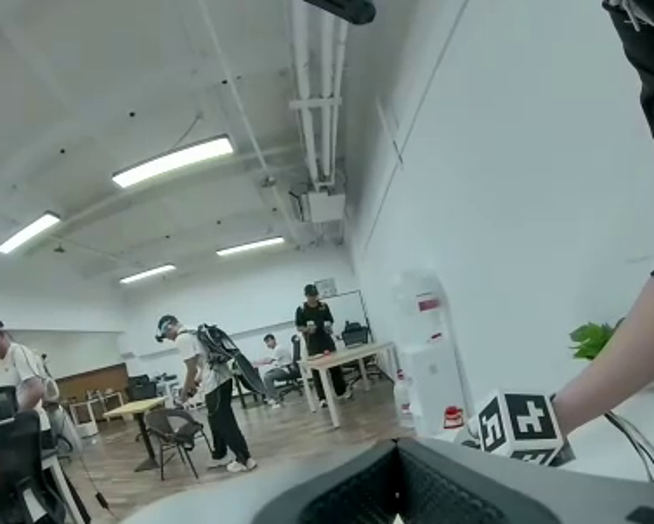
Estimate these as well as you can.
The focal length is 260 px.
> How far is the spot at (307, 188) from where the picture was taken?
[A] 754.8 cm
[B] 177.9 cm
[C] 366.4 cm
[C]
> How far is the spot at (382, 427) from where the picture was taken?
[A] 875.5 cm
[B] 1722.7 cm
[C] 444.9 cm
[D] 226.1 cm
[D]
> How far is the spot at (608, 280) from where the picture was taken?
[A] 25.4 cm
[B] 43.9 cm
[B]
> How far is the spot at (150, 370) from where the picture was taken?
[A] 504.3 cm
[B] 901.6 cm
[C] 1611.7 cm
[A]
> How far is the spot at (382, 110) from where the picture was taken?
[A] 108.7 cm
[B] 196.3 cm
[B]
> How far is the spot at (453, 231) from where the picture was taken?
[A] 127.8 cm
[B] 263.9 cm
[A]
